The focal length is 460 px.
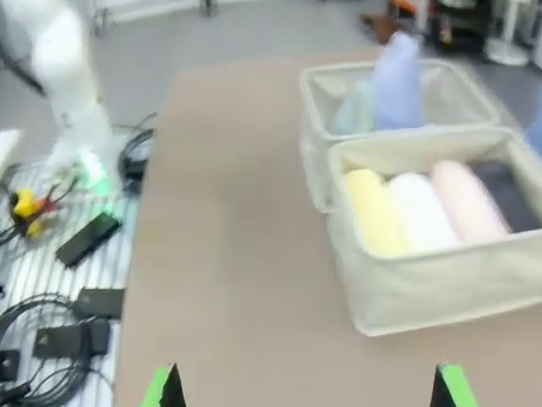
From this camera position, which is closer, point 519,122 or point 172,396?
point 172,396

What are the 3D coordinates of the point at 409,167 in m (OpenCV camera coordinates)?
(0.200, -0.054, 0.643)

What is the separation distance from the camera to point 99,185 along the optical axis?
103.5 centimetres

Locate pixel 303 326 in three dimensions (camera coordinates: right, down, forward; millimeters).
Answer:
(40, 154, 562)

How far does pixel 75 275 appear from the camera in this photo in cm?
86.0

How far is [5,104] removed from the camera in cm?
321.5

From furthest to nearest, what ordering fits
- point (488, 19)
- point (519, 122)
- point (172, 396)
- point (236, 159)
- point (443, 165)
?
point (488, 19) → point (519, 122) → point (236, 159) → point (443, 165) → point (172, 396)

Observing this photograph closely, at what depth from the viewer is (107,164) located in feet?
3.420

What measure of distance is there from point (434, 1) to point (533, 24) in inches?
35.84

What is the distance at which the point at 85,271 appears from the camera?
0.865 meters

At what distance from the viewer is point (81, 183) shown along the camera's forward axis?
1.023 m

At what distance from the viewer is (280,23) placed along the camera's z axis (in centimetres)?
355.3

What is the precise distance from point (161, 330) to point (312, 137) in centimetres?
36.0

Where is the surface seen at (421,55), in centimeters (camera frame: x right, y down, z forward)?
(104.2, -106.9, 302.6)

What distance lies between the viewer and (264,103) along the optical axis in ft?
3.191

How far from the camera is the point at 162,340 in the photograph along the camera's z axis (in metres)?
0.569

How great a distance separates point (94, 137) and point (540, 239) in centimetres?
90.8

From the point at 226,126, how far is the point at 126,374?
1.773 feet

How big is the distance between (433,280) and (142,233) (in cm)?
45.6

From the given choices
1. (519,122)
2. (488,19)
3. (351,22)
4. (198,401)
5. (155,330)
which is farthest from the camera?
(351,22)

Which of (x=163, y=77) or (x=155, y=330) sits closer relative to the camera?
(x=155, y=330)

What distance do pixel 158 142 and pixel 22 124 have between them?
255.1 centimetres

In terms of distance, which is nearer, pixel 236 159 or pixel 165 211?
pixel 165 211
